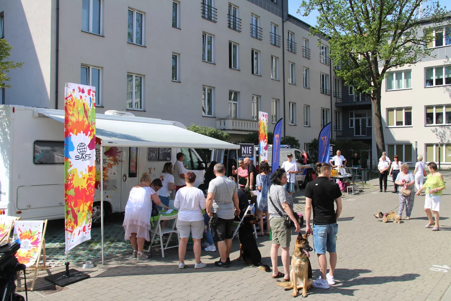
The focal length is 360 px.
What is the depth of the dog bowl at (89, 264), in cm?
591.0
